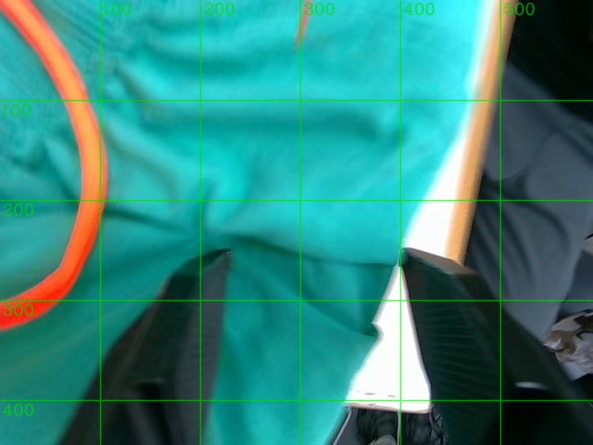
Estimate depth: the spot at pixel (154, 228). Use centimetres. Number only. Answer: 10.0
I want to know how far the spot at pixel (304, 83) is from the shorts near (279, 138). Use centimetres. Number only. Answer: 1.6
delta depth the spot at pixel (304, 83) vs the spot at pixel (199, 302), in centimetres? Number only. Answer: 2.1
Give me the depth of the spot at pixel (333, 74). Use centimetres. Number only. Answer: 9.7
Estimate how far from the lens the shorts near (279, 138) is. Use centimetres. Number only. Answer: 10.0
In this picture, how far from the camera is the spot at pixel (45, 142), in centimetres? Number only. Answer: 9.3
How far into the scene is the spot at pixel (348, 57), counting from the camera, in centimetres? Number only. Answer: 9.6
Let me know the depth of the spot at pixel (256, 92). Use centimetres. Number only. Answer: 9.6
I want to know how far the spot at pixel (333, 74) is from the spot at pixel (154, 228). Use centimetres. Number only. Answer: 6.4
